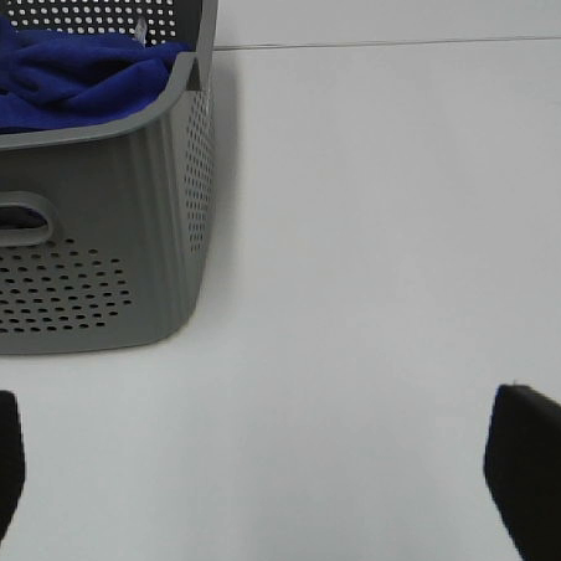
Prompt: Determine if the end effector, advanced 53 centimetres along its pointing direction, would still be short of the grey basket at (108, 236).
Response: no

Prompt: For alignment with the grey basket at (108, 236), what lateral step should the arm take?
Response: left: 7.7 centimetres

